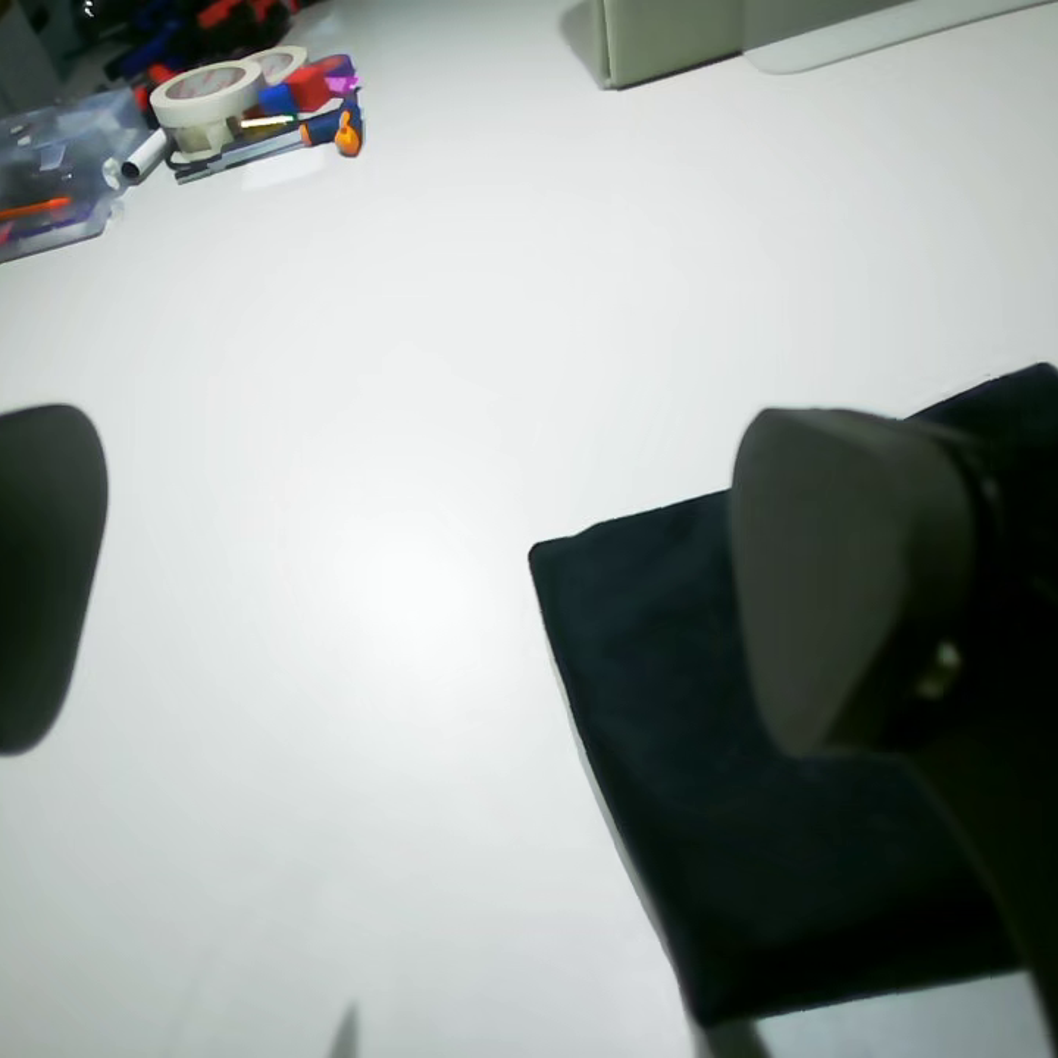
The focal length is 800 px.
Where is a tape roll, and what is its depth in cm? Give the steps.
Pixel: (207, 97)
Edges: (166, 129), (263, 80)
Apparent size = √((263 - 166)² + (129 - 80)²) = 109 px
Real size ≈ 10.6 cm
Depth = focal length × real size / apparent size = 800 × 10.6 / 109 = 77.8 cm
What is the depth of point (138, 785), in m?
0.33
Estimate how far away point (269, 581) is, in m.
0.38
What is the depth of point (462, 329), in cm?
46.9
